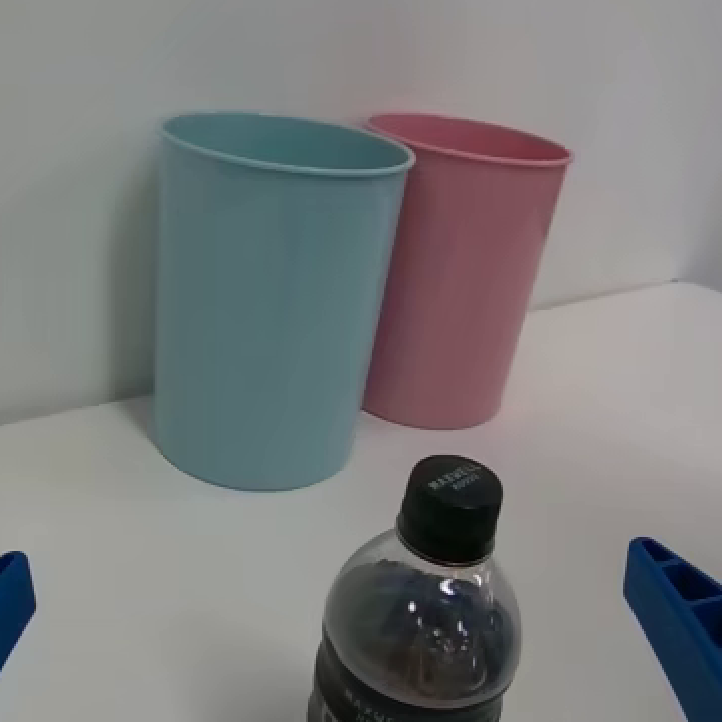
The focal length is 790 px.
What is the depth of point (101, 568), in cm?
45.0
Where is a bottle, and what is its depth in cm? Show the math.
Location: (407, 694)
Edge pixels: (313, 666), (501, 700)
Apparent size = sqrt((501 - 313)^2 + (700 - 666)^2) = 191 px
True size: about 6.6 cm
Depth = focal length * true size / apparent size = 790 * 6.6 / 191 = 27.3 cm
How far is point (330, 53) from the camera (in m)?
0.597
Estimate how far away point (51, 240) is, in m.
0.533
